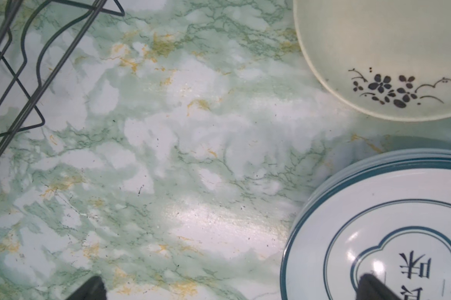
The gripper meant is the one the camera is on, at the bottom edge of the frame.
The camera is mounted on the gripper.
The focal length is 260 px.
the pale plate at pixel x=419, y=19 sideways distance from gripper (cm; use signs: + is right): 12
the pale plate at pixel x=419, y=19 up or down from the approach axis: up
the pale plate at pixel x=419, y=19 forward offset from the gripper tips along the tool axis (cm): 12
